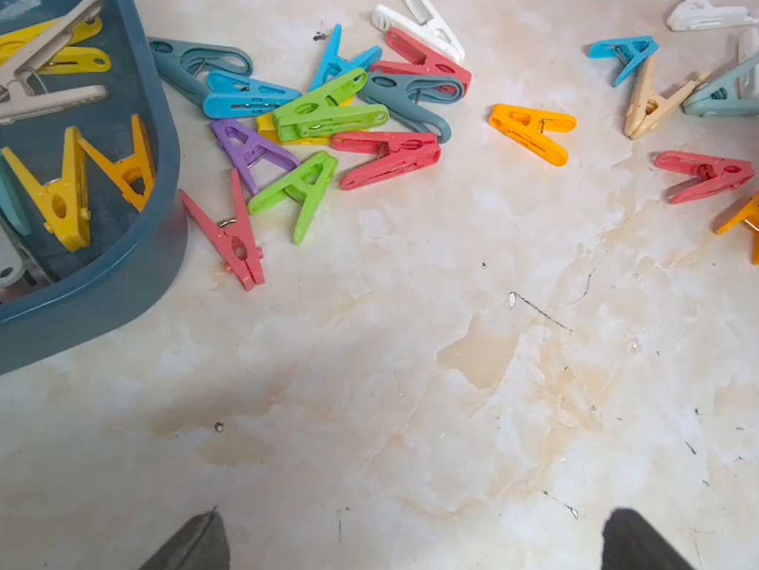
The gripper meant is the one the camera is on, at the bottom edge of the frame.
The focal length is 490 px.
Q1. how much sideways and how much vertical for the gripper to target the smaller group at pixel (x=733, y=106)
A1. 204 millimetres to the right; 38 millimetres up.

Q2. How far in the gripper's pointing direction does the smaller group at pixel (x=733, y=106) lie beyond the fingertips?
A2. Approx. 249 millimetres.

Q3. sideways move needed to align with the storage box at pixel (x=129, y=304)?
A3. 106 millimetres to the left.

